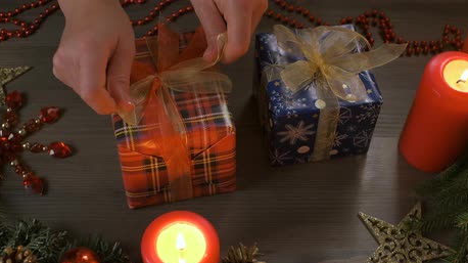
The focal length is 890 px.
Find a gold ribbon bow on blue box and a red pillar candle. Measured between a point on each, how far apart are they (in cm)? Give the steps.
Gold ribbon bow on blue box: pixel (327, 72), depth ~ 90.0 cm
Red pillar candle: pixel (445, 111), depth ~ 87.8 cm
Offset in the image plane ~ 12.0 cm
Depth offset = 90.0 - 87.8 = 2.2 cm
Distance = sqrt(offset in the image plane**2 + depth offset**2) = sqrt(12.0**2 + 2.2**2) = 12.2 cm
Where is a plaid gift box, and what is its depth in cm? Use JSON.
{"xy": [198, 137], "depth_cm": 86.0}
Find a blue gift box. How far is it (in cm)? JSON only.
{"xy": [306, 112], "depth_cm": 87.9}
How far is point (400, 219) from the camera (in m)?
0.906
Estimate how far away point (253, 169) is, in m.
0.942
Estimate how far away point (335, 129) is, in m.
0.907
